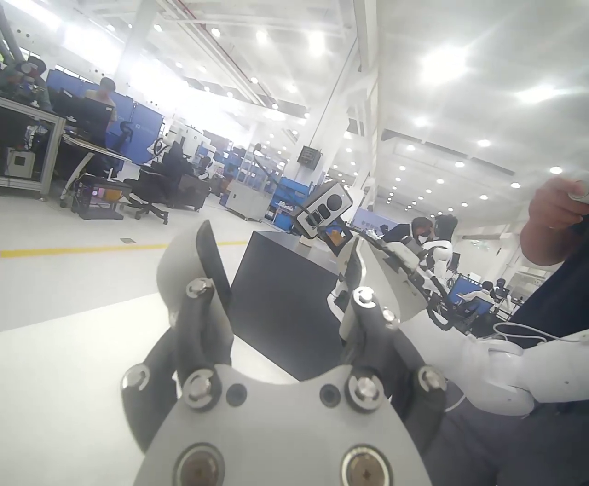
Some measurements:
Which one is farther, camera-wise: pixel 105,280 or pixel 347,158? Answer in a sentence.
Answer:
Between pixel 105,280 and pixel 347,158, the more distant from the lens is pixel 347,158.
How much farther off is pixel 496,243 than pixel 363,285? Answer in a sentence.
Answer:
The depth of pixel 496,243 exceeds that of pixel 363,285 by 5.87 m.
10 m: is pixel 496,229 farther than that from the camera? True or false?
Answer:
false
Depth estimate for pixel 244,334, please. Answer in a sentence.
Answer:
From the lens, pixel 244,334 is about 0.93 m away.
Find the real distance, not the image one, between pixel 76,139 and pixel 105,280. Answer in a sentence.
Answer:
The distance of pixel 76,139 from pixel 105,280 is about 1.77 m.
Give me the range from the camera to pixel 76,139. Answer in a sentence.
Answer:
The estimated depth of pixel 76,139 from the camera is 2.18 m.
